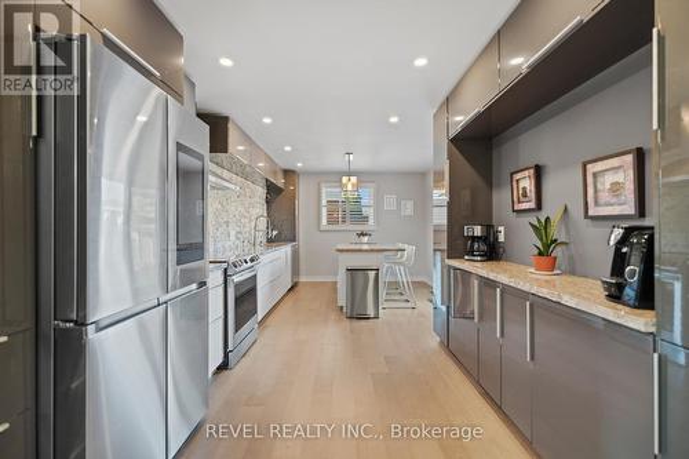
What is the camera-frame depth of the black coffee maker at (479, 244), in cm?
309.2
